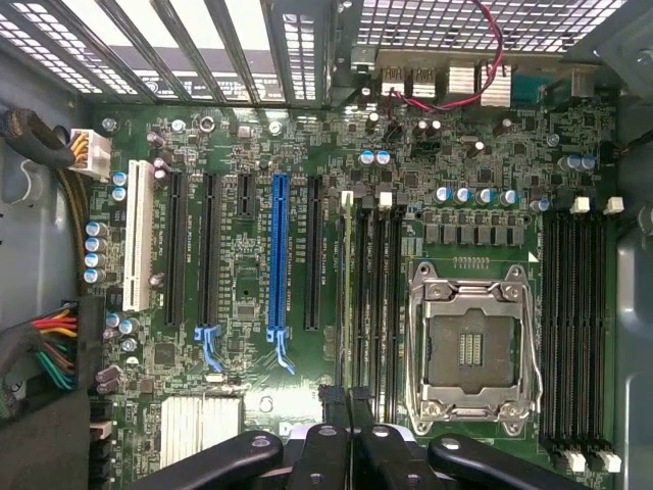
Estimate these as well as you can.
(1) Point [188, 61]: more than 30 cm from the lens or not?
Solution: Nope.
(2) From where the camera stands, is point [314, 36] or point [323, 360] closer?
Solution: Point [314, 36].
(3) Work out how far the green motherboard at [244, 297] is from the camera's viewpoint. No need to be exact.
Solution: 24 cm.
(4) depth of point [79, 337]
No need to be exact.
Solution: 22 cm.
(5) i need the depth for point [619, 219]
No need to be exact.
Solution: 25 cm.
